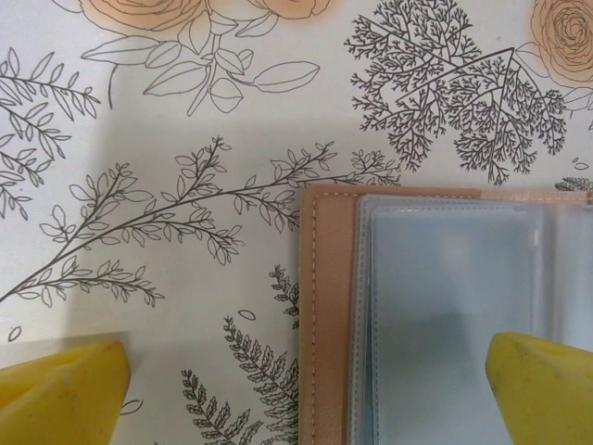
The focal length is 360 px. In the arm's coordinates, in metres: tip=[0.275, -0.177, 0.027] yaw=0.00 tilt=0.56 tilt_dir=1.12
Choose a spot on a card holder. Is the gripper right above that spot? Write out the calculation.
Card holder: pixel (323, 315)
Where the gripper would land: (295, 342)
Error right in the picture ≈ 0.009 m
Error up in the picture ≈ 0.007 m
Picture right, in the arm's axes = (cos(yaw), sin(yaw)) = (cos(0.00), sin(0.00)) = (1.000, 0.000)
Picture up, in the arm's axes = (-sin(yaw), cos(yaw)) = (0.000, 1.000)
Move = error right × picture right + error up × picture up = 0.009 × (1.000, 0.000) + 0.007 × (0.000, 1.000) = (0.009, 0.007) m
Target = tip + move = (0.275, -0.177) + (0.009, 0.007) = (0.284, -0.170) m
Distance to move = √(0.009² + 0.007²) = 0.011 m
Lined up (within 0.02 m)? 0.011 < 0.02, so yes
